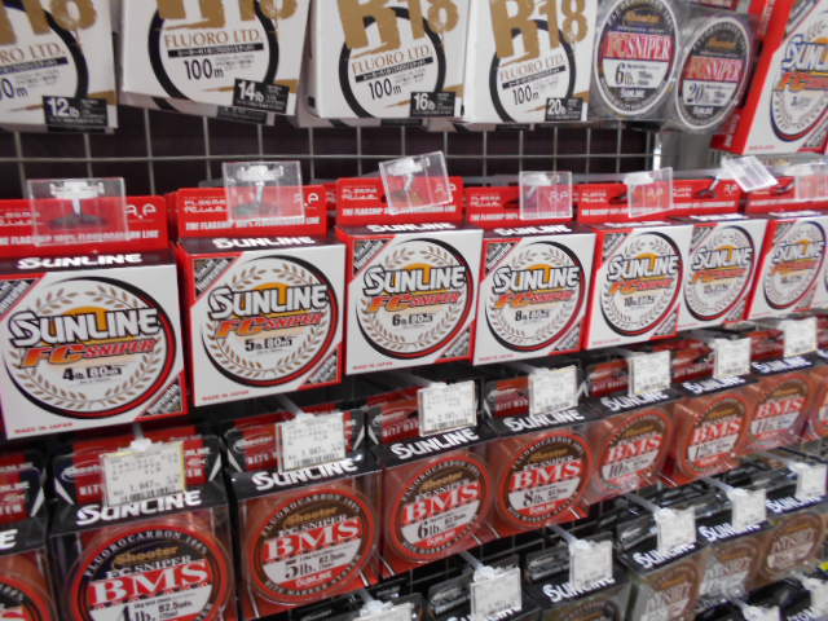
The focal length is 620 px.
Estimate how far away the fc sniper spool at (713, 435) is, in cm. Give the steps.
Edge pixels: (751, 391), (667, 479)
Real size ~ 11.5 cm
Apparent size = sqrt((751 - 667)**2 + (479 - 391)**2) = 122 px
Depth = focal length * real size / apparent size = 620 * 11.5 / 122 = 58.4 cm
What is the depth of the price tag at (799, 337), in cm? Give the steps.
Edge pixels: (793, 319), (793, 356)
Real size ~ 3.7 cm
Apparent size = 356 - 319 = 37 px
Depth = focal length * real size / apparent size = 620 * 3.7 / 37 = 62.0 cm
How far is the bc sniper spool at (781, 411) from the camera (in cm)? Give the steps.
Edge pixels: (777, 373), (777, 448)
Real size ~ 7.5 cm
Apparent size = 448 - 373 = 75 px
Depth = focal length * real size / apparent size = 620 * 7.5 / 75 = 62.0 cm
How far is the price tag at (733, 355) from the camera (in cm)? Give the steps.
Edge pixels: (726, 338), (726, 378)
Real size ~ 3.7 cm
Apparent size = 378 - 338 = 40 px
Depth = focal length * real size / apparent size = 620 * 3.7 / 40 = 57.4 cm
